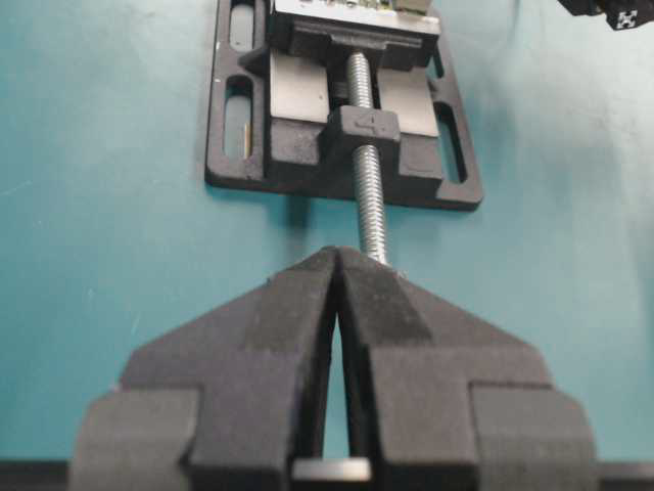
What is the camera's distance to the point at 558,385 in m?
0.336

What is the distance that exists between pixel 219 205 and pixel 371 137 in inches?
3.59

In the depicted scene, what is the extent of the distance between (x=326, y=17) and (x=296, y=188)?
105mm

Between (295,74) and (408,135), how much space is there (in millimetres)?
77

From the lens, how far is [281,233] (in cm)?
35.5

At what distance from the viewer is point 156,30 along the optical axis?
17.07 inches

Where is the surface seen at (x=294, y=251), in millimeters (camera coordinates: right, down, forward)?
(-11, 5, 350)

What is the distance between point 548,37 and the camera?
53.1 centimetres

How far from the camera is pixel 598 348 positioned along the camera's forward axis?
0.355m

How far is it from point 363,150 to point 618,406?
188mm

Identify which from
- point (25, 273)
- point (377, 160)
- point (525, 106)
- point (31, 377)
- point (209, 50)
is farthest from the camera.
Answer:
point (525, 106)

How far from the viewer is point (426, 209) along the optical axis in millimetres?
388

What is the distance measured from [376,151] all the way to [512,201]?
0.116m

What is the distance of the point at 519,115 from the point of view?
0.462 m

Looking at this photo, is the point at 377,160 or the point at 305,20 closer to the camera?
the point at 377,160

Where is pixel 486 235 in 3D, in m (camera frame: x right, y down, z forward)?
(0.102, -0.003, 0.386)

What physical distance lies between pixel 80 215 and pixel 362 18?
0.657ft

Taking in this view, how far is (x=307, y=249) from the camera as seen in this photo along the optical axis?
0.352 m

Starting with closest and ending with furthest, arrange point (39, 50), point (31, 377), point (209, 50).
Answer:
point (31, 377) < point (39, 50) < point (209, 50)

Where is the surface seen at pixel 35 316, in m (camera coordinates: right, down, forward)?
(-0.129, 0.034, 0.298)

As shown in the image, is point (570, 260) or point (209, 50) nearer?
point (570, 260)

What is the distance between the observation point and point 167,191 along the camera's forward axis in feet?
1.167

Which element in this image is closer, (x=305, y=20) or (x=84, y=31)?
(x=305, y=20)
